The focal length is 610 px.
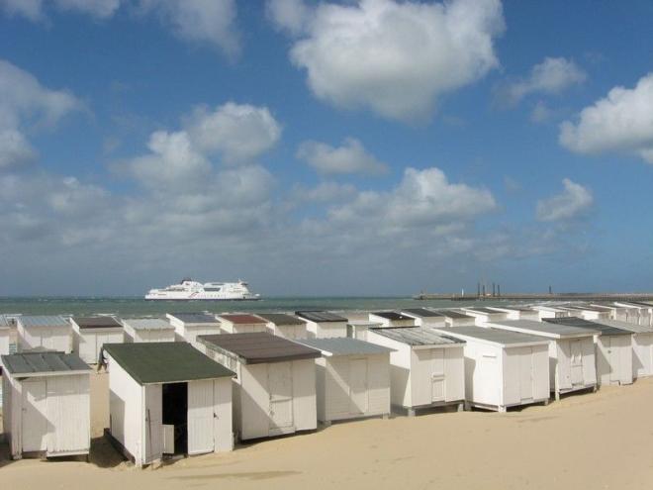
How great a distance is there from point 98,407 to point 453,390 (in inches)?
435

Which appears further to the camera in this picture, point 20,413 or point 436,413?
point 436,413

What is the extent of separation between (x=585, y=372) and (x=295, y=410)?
11740mm

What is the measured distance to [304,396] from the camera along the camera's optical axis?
15.6m

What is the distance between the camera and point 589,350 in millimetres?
21938

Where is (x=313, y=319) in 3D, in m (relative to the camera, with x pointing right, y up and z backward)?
(-0.68, -3.78, -31.23)

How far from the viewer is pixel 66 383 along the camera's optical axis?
43.5 ft

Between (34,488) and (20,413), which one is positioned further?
(20,413)

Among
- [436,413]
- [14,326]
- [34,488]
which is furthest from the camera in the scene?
[14,326]

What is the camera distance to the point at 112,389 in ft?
50.8

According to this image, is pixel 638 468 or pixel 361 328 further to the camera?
pixel 361 328

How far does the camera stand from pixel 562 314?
1362 inches

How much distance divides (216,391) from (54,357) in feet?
13.2

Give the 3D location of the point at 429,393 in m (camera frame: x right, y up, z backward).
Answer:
(3.05, -4.37, -18.06)

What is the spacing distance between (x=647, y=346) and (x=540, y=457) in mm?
14965

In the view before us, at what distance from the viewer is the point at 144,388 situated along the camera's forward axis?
1308 centimetres

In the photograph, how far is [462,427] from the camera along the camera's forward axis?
51.6 feet

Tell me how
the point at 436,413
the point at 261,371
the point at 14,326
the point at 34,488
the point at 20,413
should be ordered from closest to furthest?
the point at 34,488
the point at 20,413
the point at 261,371
the point at 436,413
the point at 14,326

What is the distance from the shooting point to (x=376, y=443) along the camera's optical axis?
1426 centimetres

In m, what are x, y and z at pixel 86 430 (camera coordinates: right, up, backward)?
(-5.21, -4.02, -13.30)

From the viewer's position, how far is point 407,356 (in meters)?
17.9

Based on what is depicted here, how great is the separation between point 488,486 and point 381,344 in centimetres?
833

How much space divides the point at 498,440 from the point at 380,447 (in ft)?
9.30
